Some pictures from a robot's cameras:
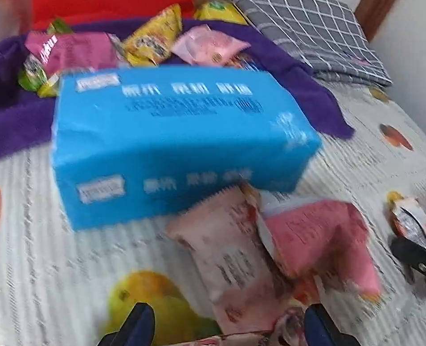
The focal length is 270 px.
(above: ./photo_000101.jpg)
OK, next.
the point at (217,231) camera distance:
13.9 cm
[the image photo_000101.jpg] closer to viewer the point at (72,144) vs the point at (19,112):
the point at (72,144)
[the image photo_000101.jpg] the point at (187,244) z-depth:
13.7 cm
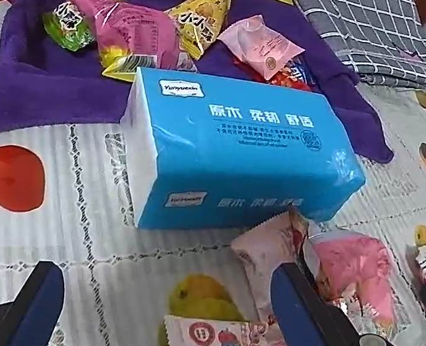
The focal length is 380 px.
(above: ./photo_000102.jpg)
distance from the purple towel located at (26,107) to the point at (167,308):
15.9 cm
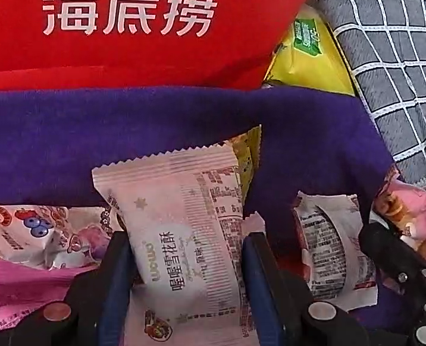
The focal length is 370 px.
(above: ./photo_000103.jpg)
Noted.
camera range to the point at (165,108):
23.6 cm
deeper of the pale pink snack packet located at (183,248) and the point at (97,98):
the point at (97,98)
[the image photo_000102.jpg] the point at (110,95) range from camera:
25.2 cm
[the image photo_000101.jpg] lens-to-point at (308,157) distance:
17.0 cm
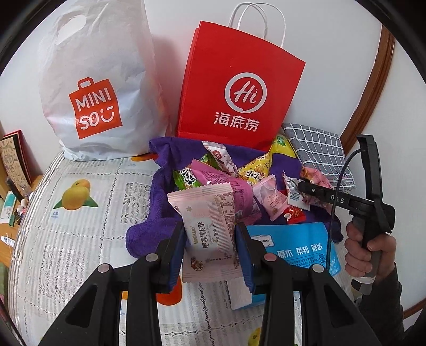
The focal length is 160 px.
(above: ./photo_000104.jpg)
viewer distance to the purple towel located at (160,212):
18.5 cm
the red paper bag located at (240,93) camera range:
26.8 cm
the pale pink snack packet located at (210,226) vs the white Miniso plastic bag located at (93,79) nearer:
the pale pink snack packet
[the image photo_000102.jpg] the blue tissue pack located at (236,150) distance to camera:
21.7 cm
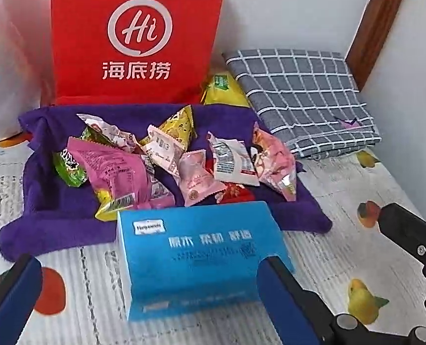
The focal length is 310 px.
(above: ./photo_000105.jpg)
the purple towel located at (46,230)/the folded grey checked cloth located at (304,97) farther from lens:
the folded grey checked cloth
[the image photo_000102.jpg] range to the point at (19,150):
22.9 cm
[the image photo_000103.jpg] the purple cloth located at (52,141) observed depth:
21.5 cm
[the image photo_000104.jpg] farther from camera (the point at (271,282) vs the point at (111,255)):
the point at (111,255)
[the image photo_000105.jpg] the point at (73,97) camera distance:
38.9 cm
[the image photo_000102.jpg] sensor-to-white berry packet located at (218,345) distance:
17.8 cm
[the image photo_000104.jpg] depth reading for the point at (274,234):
17.2 cm
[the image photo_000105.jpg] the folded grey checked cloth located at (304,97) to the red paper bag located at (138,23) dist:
35.5 cm
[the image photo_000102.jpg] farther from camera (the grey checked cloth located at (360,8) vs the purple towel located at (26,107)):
the grey checked cloth
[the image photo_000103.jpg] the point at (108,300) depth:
8.1 cm
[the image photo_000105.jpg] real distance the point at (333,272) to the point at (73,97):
42.4 cm
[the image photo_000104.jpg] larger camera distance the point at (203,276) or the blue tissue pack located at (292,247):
the blue tissue pack located at (292,247)
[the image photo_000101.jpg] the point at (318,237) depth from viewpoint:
11.3 cm
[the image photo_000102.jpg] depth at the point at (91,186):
23.5 cm
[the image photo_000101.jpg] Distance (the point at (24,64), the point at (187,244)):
25.7 cm
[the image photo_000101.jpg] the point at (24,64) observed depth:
22.2 cm
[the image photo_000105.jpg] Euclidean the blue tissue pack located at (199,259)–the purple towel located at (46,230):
14.6 cm
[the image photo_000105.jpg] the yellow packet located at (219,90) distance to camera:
50.5 cm
